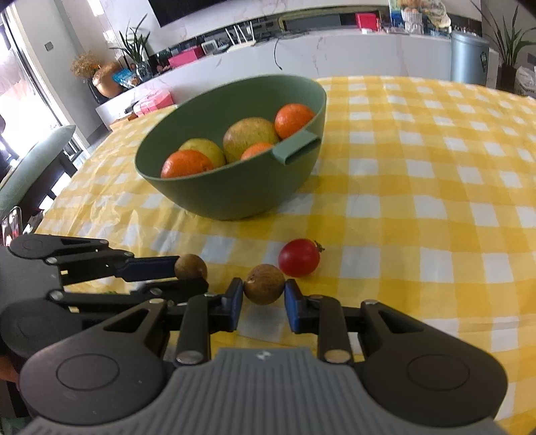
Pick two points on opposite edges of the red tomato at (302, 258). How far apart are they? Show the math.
Actual span ~ 2.8 cm
Edge pixels: (281, 251), (318, 264)
Span in the image = sqrt((318 - 281)**2 + (264 - 251)**2) = 39 px
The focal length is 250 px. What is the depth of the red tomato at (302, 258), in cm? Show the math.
Distance from the camera = focal length * actual span / span in the image = 250 * 2.8 / 39 = 17.9 cm
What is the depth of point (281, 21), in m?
1.330
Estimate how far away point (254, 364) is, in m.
0.052
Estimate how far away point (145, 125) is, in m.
0.513
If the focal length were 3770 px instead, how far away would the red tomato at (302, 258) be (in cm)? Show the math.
Distance from the camera = focal length * actual span / span in the image = 3770 * 2.8 / 39 = 270.7 cm
